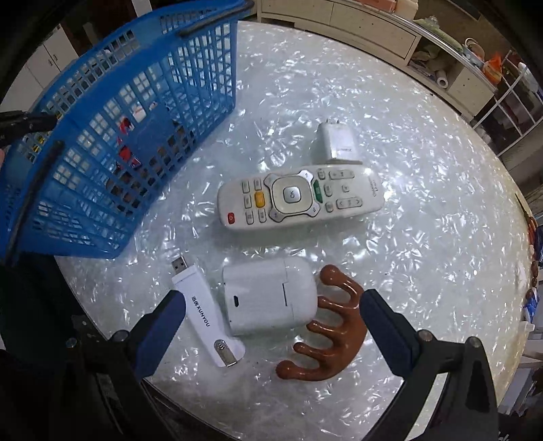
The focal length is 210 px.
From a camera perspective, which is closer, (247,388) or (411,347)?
(411,347)

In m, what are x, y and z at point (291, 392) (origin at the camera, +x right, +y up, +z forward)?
(0.017, -0.151, 0.152)

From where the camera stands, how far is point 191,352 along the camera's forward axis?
16.1cm

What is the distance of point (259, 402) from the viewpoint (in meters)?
0.15

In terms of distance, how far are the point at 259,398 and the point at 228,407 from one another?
0.03 meters

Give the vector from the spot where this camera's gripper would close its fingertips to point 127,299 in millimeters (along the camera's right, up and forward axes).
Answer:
(-159, -37, 46)

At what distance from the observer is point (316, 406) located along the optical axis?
5.67 inches

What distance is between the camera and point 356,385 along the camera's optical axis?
0.15 metres

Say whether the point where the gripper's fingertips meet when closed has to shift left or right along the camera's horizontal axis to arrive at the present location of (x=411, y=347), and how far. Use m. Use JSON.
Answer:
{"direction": "right", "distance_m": 0.052}

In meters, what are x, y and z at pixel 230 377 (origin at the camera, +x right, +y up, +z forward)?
(-0.040, -0.136, 0.156)

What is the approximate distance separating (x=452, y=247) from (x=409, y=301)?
0.10 metres

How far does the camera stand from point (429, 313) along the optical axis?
0.552 ft

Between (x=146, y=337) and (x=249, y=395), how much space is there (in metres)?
0.14

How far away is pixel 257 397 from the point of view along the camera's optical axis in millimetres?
151

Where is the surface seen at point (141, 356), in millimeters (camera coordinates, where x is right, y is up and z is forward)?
(-50, -48, 57)

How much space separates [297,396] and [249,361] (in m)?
0.06

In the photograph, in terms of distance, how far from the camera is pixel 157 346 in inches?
2.77

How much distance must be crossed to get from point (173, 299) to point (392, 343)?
0.346 feet

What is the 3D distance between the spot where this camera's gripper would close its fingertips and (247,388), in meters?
0.12

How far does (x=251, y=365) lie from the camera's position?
160 millimetres

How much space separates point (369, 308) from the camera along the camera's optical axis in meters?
0.09

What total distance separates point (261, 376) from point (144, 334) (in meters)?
0.14
